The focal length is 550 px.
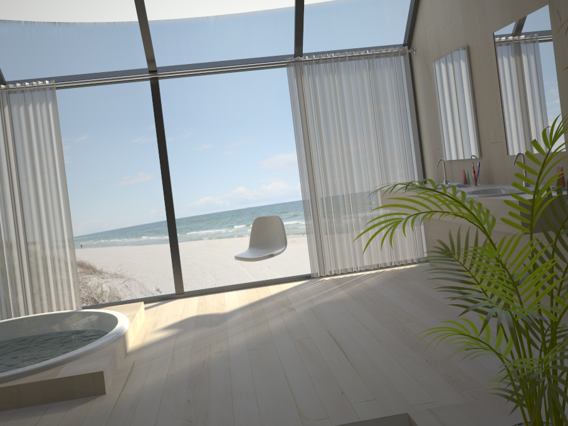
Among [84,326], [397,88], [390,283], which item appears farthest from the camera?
[397,88]

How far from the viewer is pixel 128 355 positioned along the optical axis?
12.0ft

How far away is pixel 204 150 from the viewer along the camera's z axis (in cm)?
1529

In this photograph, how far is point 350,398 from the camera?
8.55ft

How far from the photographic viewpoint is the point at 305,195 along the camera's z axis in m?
5.21

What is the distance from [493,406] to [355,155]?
3192mm

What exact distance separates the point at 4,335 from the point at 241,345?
2.06 meters

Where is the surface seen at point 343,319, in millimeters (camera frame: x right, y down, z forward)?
(411, 728, 3878)

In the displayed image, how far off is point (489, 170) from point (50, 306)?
3869mm

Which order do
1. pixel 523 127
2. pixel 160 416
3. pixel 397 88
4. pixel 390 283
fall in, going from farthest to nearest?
pixel 397 88
pixel 390 283
pixel 523 127
pixel 160 416

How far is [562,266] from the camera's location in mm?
3213

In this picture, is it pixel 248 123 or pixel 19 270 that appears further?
pixel 248 123

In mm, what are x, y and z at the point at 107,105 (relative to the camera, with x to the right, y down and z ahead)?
(-4698, -2850, 14602)

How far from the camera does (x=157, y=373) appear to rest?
3.26m

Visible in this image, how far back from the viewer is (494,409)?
233cm

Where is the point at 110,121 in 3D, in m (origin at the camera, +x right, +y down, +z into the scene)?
(-4.63, -2.44, 14.65)

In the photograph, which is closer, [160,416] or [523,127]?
[160,416]

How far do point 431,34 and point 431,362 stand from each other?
306cm

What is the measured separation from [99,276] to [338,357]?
41.5 feet

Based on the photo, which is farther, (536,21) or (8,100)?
(8,100)

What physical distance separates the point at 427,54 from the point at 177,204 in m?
11.2

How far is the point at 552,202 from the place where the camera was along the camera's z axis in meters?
1.66

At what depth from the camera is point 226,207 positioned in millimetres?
15479
